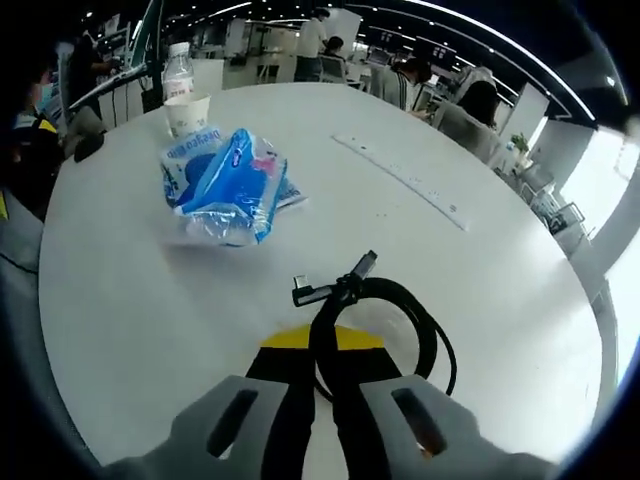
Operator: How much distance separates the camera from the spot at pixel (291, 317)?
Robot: The depth is 154 millimetres.
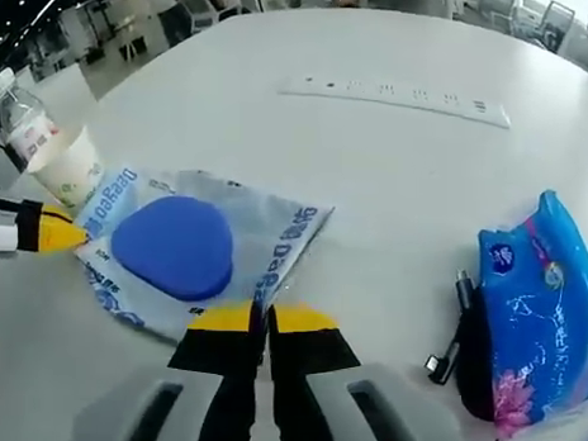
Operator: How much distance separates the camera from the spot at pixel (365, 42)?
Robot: The depth is 399 millimetres.
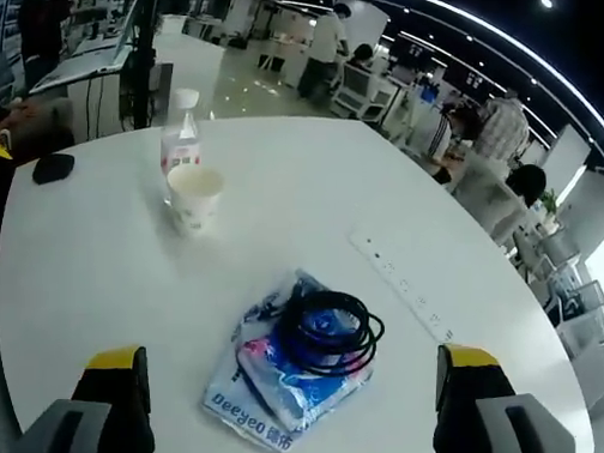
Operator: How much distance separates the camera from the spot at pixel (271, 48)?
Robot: The depth is 4093 millimetres.
